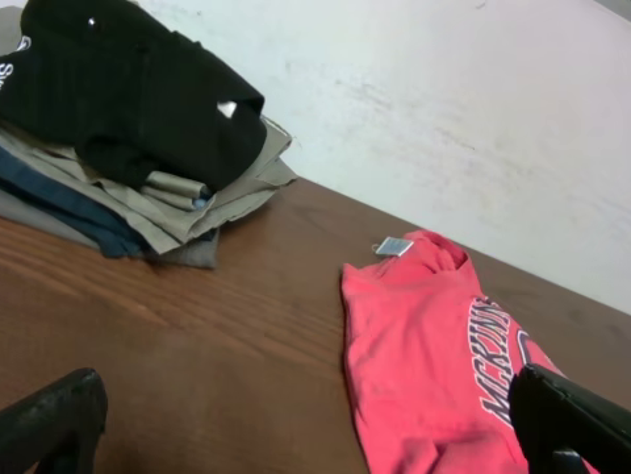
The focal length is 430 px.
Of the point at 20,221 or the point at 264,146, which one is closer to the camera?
the point at 20,221

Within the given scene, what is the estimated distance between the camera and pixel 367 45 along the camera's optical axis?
52.9cm

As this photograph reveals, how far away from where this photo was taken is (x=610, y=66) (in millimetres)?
542

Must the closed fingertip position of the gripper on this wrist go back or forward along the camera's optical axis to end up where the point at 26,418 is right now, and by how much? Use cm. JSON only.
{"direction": "back", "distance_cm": 2.5}

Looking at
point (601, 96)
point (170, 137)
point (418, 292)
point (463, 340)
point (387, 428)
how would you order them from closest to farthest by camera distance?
1. point (387, 428)
2. point (170, 137)
3. point (463, 340)
4. point (418, 292)
5. point (601, 96)

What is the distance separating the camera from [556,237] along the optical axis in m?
0.665

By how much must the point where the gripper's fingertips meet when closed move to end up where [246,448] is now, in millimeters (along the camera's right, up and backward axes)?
(-39, -94, -162)

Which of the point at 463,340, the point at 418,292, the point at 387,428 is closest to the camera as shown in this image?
the point at 387,428

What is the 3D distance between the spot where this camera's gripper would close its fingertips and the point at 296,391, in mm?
227

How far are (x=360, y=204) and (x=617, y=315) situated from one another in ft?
1.592

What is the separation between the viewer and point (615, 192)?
62.6 cm

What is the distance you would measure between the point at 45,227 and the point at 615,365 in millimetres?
676

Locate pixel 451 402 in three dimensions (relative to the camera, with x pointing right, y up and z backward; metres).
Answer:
(0.113, -0.138, -0.356)

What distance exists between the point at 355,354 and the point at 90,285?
0.689 ft

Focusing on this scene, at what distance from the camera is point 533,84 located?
1.809 ft

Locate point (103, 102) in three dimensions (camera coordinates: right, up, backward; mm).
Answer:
(-160, 102, -318)

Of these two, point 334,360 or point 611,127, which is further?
point 611,127

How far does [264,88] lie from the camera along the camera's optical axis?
1.823ft

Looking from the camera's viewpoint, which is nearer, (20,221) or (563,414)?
(563,414)

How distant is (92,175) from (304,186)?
322mm

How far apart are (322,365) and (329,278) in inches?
4.72

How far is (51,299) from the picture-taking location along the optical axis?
0.282m

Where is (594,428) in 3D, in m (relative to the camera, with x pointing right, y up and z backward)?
(0.045, -0.031, -0.069)

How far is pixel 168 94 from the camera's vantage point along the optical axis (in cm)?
34.6

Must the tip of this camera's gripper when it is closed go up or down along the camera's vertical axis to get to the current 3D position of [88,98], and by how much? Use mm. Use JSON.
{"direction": "up", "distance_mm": 138}

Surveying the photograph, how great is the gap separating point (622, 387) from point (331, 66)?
0.535 metres

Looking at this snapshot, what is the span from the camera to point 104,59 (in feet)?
1.094
